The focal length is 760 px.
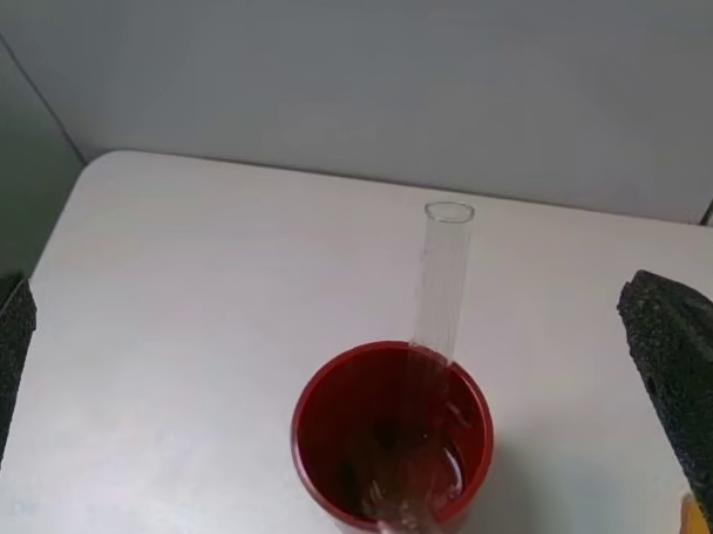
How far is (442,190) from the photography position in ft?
1.579

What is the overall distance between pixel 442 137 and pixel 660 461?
204 millimetres

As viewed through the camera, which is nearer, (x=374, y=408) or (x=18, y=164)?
(x=374, y=408)

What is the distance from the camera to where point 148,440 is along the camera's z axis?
414 millimetres

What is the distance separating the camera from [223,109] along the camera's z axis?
18.02 inches

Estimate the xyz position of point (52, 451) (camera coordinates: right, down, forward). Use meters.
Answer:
(-0.177, 0.107, 0.416)

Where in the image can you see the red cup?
(392, 444)

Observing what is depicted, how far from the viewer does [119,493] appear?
0.400 meters

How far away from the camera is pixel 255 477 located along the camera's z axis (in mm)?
399

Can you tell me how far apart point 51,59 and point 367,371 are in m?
0.277

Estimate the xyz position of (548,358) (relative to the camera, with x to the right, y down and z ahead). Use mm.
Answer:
(102, 51, 421)

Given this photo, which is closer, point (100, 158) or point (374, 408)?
point (374, 408)

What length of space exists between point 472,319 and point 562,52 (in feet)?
0.491

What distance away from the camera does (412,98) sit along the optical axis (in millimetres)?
412

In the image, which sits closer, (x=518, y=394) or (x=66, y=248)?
(x=518, y=394)

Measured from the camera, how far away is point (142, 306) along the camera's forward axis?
0.460 metres

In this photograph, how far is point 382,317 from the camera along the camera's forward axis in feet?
1.449

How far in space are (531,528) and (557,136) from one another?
201mm
